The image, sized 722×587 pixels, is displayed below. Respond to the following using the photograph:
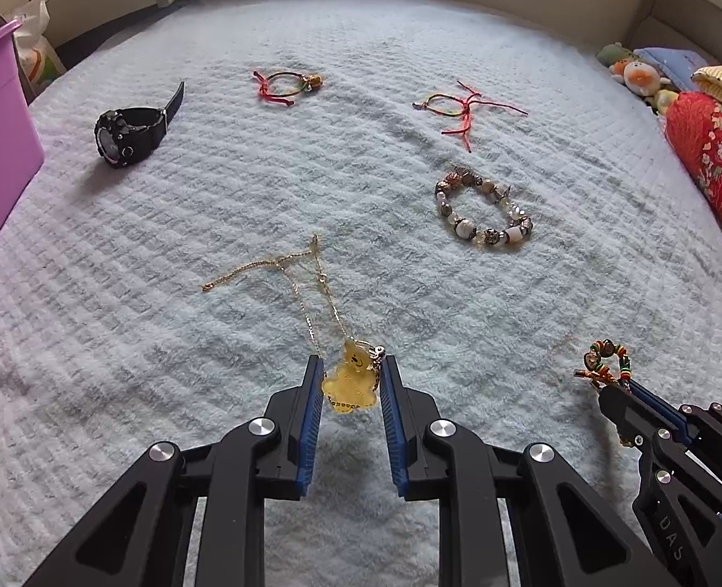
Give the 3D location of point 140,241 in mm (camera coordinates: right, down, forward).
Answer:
(-142, -33, 176)

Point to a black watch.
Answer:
[133, 131]

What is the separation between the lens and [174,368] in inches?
5.45

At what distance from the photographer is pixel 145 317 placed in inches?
5.93

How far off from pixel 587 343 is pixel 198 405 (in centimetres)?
21.6

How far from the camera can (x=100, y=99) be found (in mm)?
284

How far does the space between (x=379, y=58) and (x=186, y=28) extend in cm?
49.7

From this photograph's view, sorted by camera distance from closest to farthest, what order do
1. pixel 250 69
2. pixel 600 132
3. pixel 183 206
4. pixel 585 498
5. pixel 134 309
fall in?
1. pixel 585 498
2. pixel 134 309
3. pixel 183 206
4. pixel 250 69
5. pixel 600 132

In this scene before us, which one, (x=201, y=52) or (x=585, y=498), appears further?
(x=201, y=52)

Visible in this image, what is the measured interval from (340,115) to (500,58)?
1.327 feet

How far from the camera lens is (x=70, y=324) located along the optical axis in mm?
141

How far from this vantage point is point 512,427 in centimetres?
13.9

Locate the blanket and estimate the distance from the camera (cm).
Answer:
(245, 193), 20.1 cm

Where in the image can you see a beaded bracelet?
[483,212]

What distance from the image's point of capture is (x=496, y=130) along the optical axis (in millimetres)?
276

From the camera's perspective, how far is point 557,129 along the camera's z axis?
303mm

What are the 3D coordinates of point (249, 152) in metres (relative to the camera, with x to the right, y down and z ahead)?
(-0.085, -0.108, 0.225)

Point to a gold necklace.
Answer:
[299, 268]

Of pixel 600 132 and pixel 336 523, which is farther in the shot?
pixel 600 132

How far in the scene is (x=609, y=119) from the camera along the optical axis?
1.247 ft

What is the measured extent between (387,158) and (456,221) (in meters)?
0.072
